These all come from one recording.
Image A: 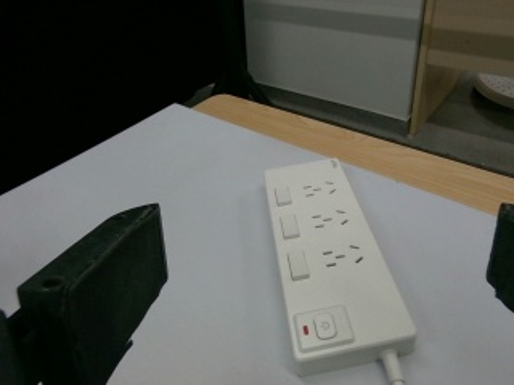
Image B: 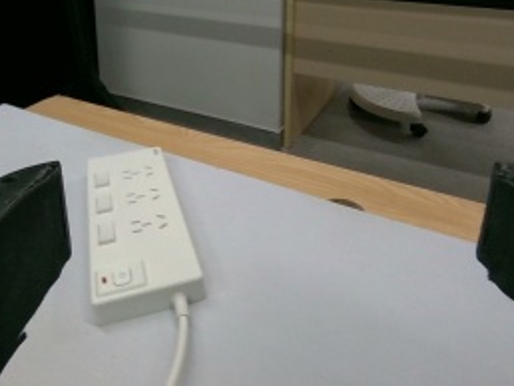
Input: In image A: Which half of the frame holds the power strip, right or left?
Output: Right
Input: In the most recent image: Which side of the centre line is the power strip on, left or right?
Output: Left
